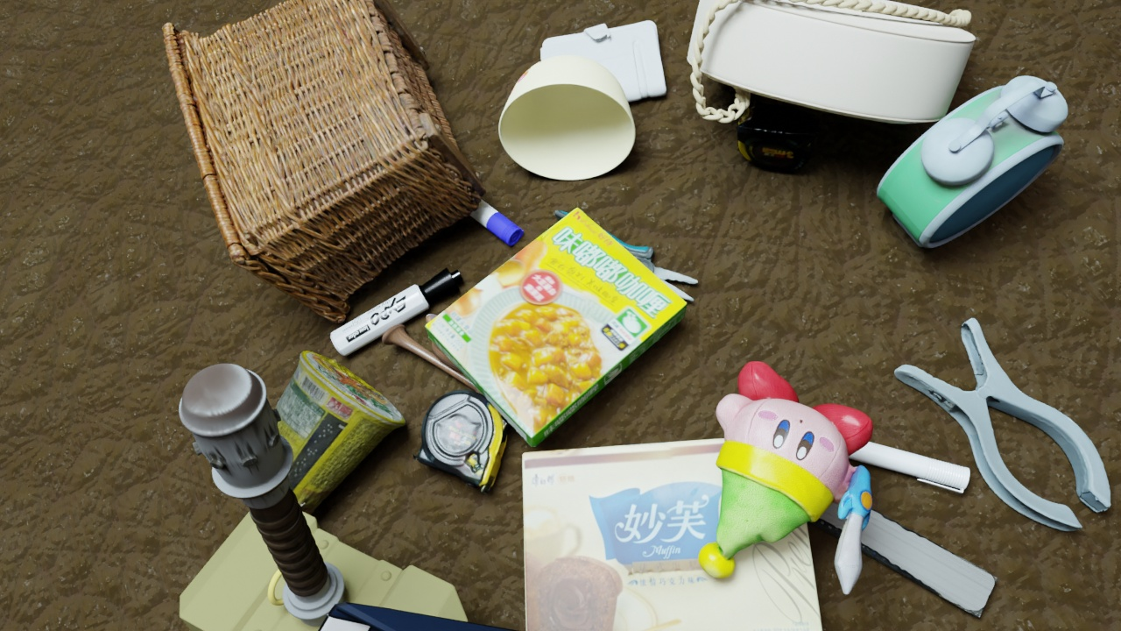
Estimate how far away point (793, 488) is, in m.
0.495
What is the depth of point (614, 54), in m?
0.748
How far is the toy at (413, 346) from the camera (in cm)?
68.6
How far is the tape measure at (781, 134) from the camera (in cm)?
69.1
